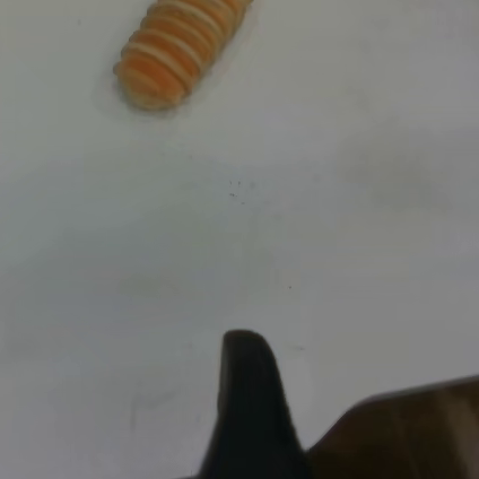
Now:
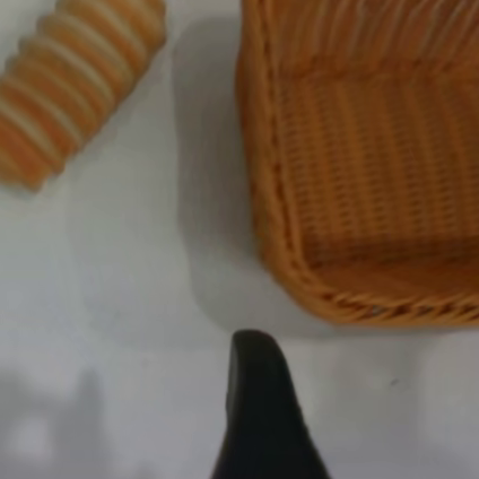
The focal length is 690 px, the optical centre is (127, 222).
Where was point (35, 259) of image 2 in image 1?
[182, 159]
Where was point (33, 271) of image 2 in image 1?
[182, 166]
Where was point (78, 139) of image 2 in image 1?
[199, 62]
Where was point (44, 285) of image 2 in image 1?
[191, 174]
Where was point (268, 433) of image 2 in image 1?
on the gripper
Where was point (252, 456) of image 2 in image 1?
on the gripper
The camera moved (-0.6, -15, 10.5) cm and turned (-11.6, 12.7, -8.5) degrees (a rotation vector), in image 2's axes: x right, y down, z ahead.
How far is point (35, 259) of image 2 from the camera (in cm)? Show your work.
Same point in image 1: (182, 159)
Lens distortion: small
With the camera's turn undone = (182, 159) rotated by (11.6, -12.7, 8.5) degrees = (47, 10)
Disparity in y = 10 - 259 = -249 px
Pixels from centre = 10 - 222 = -212 px
Depth = (focal length · move down - pixels from centre · move ahead) / disparity = (690 · (-15) - (-212) · 10.5) / (-249) = (-10350 - (-2226)) / (-249) = -8124 / (-249) = 32.6 cm
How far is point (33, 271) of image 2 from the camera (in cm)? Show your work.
Same point in image 1: (182, 166)
Lens distortion: small
With the camera's turn undone = (182, 166) rotated by (11.6, -12.7, 8.5) degrees = (46, 18)
Disparity in y = 18 - 271 = -253 px
Pixels from centre = 18 - 222 = -204 px
Depth = (focal length · move down - pixels from centre · move ahead) / disparity = (690 · (-15) - (-204) · 10.5) / (-253) = (-10350 - (-2142)) / (-253) = -8208 / (-253) = 32.4 cm
